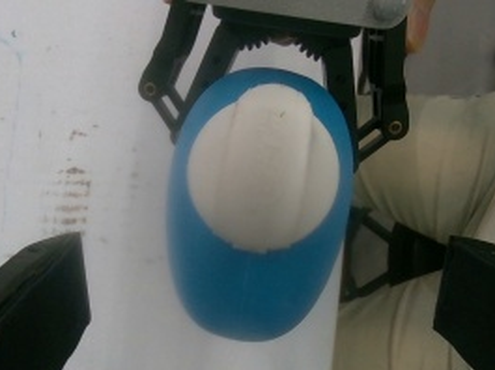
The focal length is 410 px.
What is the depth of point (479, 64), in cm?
101.4
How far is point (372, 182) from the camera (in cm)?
49.5
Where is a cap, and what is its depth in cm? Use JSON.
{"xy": [264, 169], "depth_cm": 9.1}
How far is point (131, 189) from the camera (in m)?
0.358
